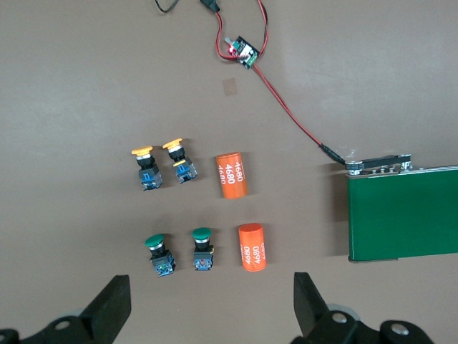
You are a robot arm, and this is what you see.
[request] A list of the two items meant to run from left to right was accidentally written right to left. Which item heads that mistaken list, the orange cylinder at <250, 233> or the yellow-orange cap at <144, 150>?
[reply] the orange cylinder
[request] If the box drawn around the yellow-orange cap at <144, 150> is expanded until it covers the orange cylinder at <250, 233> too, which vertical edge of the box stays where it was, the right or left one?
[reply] left
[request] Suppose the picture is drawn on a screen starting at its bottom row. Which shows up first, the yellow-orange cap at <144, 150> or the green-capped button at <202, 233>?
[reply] the green-capped button
